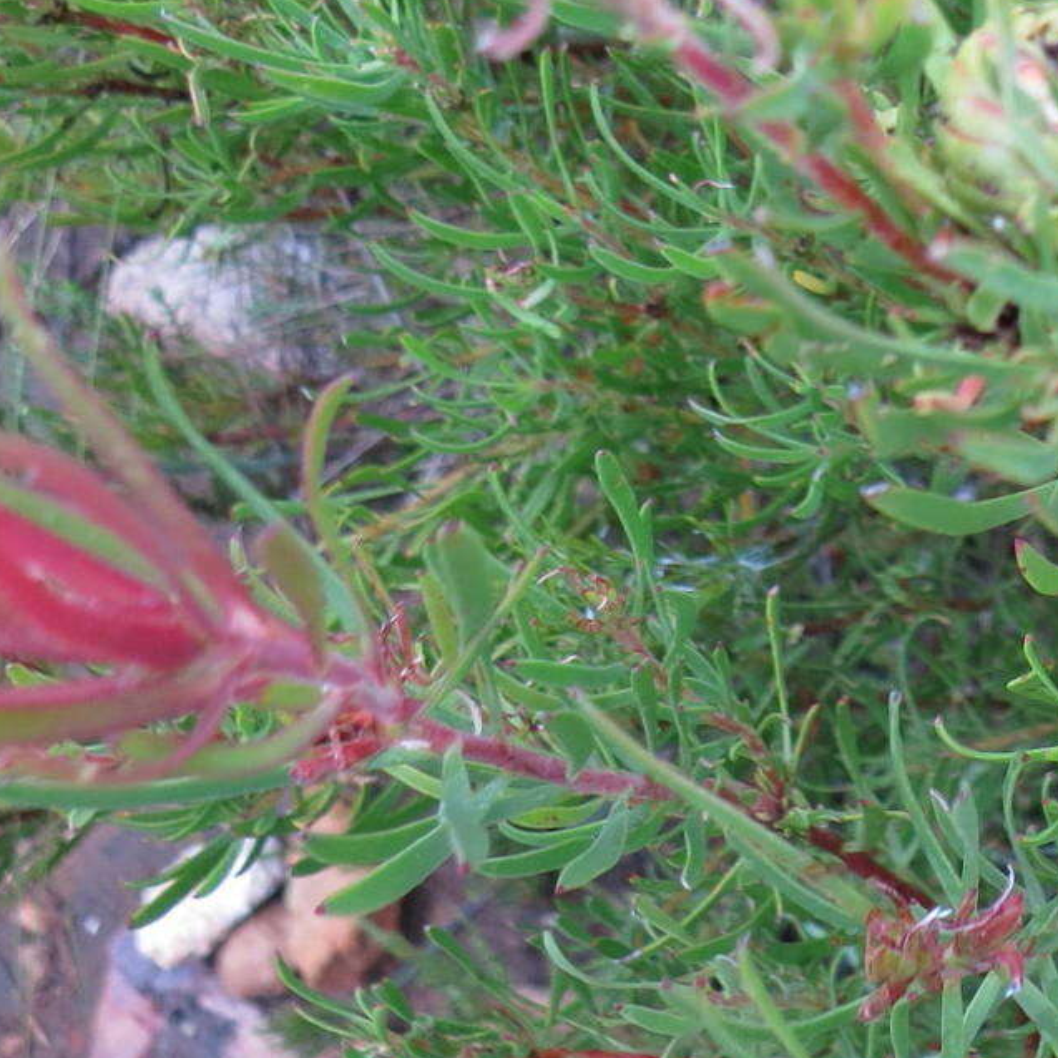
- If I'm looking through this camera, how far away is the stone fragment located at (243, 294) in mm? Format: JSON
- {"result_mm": 713}
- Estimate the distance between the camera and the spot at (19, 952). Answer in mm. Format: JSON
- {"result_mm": 730}
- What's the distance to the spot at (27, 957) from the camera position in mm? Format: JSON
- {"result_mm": 732}
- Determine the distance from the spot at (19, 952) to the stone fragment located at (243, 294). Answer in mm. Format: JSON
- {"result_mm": 226}
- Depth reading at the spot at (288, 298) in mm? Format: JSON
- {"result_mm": 660}
